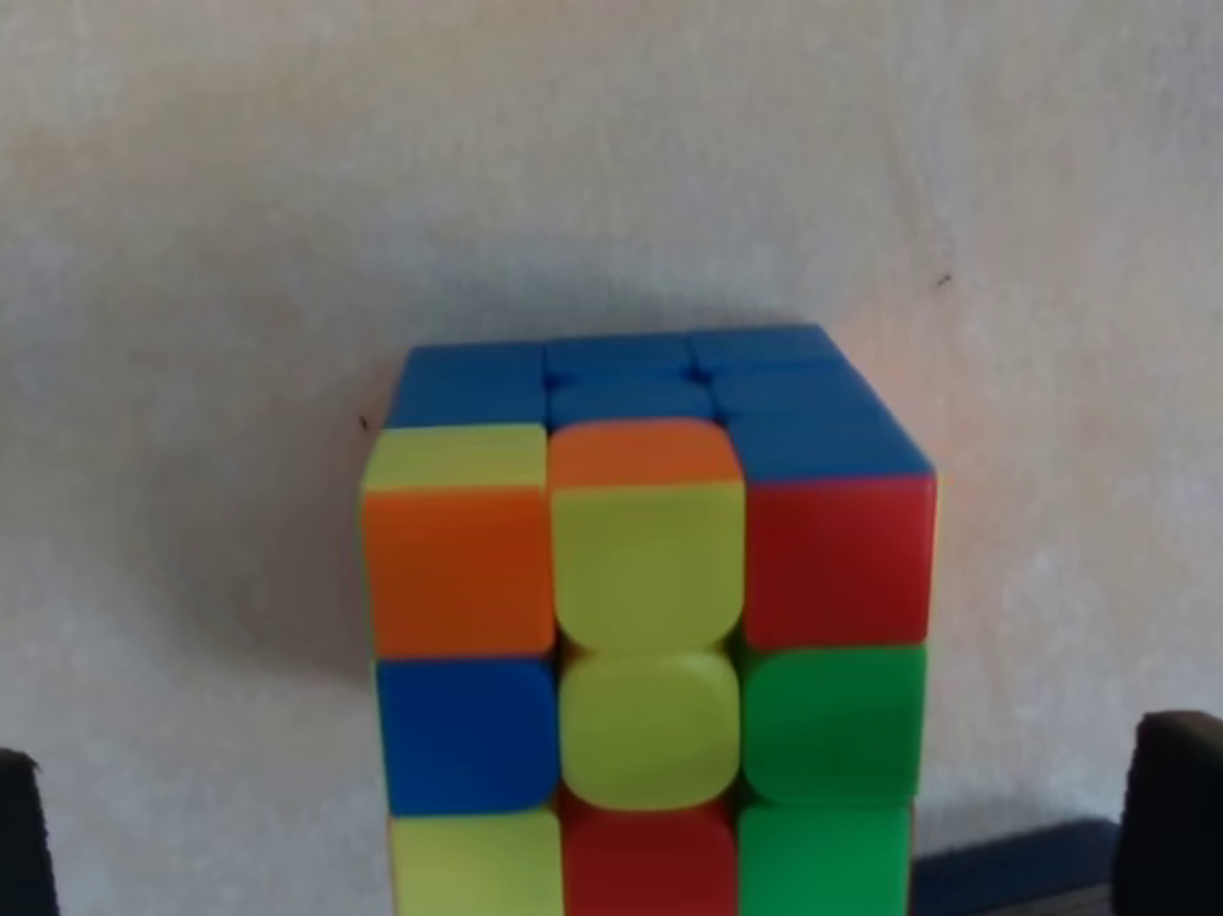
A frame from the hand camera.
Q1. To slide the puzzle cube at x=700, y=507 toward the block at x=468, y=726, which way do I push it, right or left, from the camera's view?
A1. Left.

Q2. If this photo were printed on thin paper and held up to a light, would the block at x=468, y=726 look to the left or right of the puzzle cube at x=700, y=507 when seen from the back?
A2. Right.

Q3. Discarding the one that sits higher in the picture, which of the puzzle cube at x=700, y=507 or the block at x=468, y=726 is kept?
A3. The block.

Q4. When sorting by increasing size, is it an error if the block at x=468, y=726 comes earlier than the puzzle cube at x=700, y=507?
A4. No.

